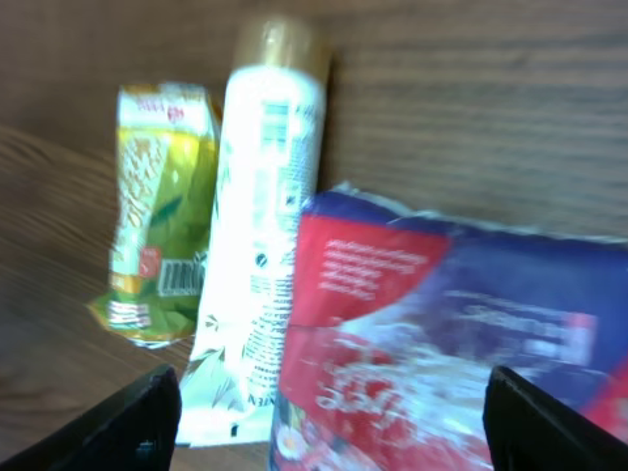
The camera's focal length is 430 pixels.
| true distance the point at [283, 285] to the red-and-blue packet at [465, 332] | 8.1 centimeters |
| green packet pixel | [164, 224] |
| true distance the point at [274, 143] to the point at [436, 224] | 7.9 centimeters |
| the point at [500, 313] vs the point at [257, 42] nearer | The point at [500, 313] |
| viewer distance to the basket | Basket not found |
